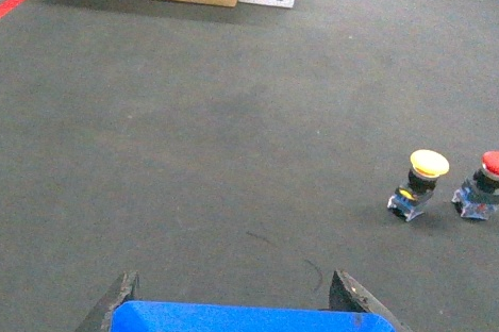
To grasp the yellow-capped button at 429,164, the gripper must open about 1.5 inches.
